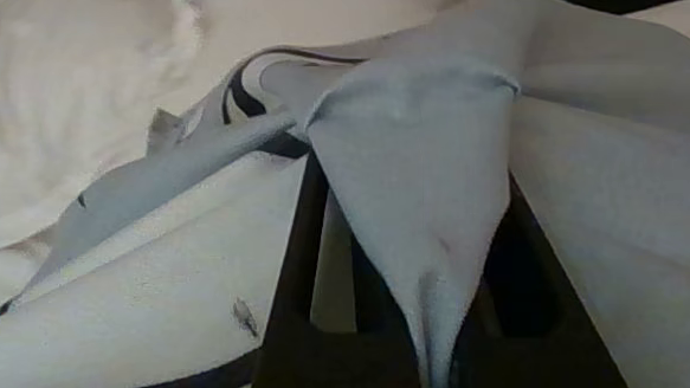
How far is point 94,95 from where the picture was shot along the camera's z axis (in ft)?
2.668

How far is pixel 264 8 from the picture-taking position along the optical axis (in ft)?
2.583

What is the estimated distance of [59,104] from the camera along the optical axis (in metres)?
0.825

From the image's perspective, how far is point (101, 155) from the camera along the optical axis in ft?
2.698

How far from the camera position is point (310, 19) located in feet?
2.529

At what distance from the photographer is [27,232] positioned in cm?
84.6

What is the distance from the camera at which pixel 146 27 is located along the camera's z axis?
82.7 centimetres
